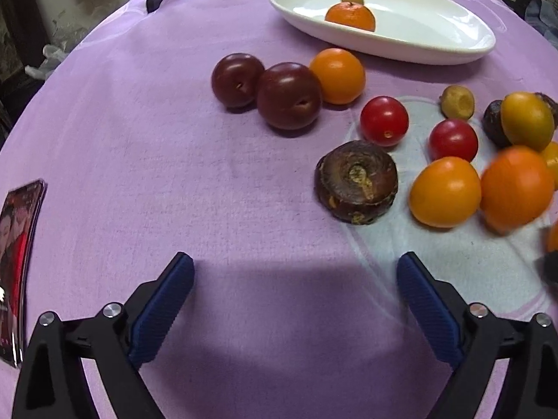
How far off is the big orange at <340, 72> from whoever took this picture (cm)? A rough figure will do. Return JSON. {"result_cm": 15}
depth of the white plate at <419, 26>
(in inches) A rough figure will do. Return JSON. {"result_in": 10}
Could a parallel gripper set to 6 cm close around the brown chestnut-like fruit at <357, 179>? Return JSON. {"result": true}
